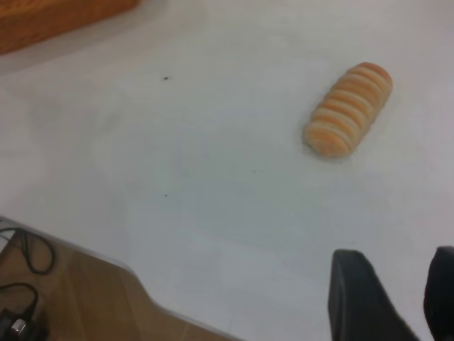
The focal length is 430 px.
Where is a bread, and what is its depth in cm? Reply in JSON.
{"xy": [349, 110], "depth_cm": 48.8}
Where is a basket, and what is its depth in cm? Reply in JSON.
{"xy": [42, 22], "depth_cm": 55.4}
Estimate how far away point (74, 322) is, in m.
1.257
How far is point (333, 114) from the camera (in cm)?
48.7
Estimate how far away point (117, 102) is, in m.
0.532
